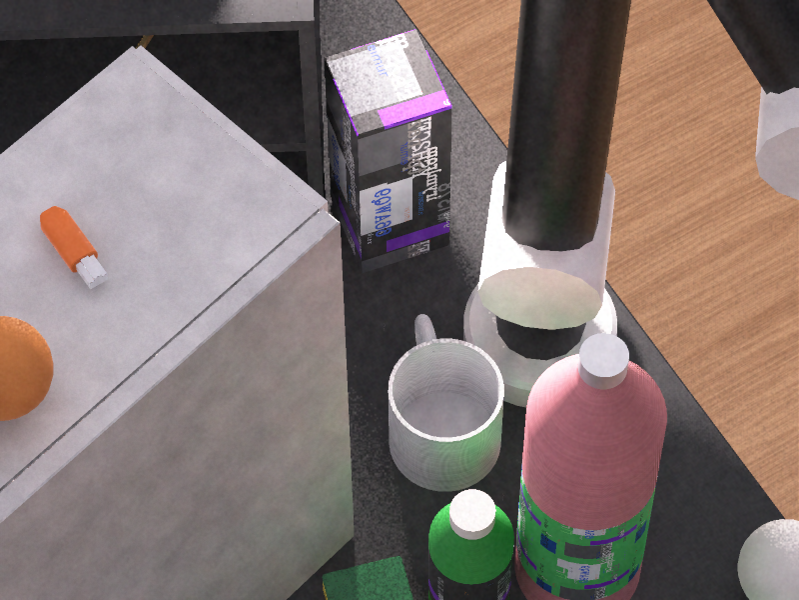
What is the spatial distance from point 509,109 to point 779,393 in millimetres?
424

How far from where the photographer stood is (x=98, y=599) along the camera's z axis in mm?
1661

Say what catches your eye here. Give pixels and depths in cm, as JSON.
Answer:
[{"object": "mug", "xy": [444, 412], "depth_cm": 199.5}, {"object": "bottle", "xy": [470, 550], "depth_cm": 182.3}]

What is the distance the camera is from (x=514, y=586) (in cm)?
193.3

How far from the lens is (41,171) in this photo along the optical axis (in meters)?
1.59

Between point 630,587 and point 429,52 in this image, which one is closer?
point 630,587

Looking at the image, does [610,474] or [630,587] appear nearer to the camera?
[610,474]

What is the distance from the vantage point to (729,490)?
196.8 cm

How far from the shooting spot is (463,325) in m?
2.00

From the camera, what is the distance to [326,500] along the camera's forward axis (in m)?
1.86

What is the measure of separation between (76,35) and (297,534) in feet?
1.18

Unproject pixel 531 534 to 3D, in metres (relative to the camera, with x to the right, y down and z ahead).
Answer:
(0.087, 0.155, 1.836)

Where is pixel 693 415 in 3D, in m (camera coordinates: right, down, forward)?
(0.211, 0.083, 1.997)

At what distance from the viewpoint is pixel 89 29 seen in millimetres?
1797

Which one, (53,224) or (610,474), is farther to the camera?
(610,474)

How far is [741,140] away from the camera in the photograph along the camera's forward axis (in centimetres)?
289.7

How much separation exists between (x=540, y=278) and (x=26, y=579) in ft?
1.49

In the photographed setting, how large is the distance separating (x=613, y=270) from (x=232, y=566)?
3.577ft
